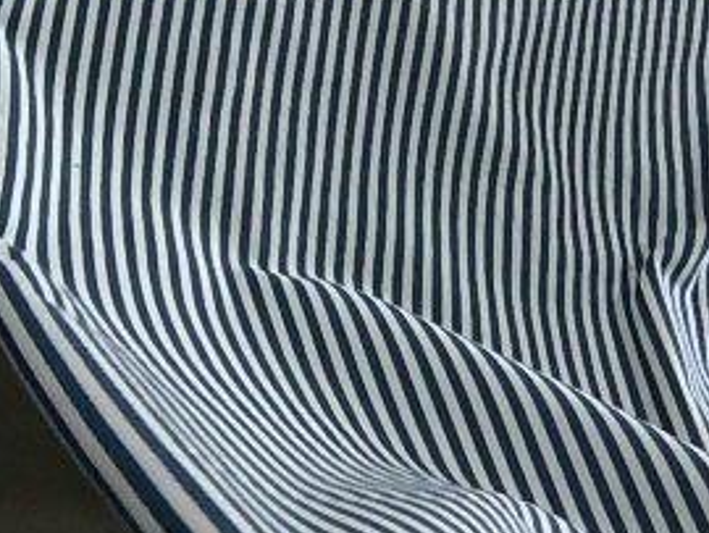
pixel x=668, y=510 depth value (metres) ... 0.352
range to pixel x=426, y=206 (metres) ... 0.372
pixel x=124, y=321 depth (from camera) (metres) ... 0.326
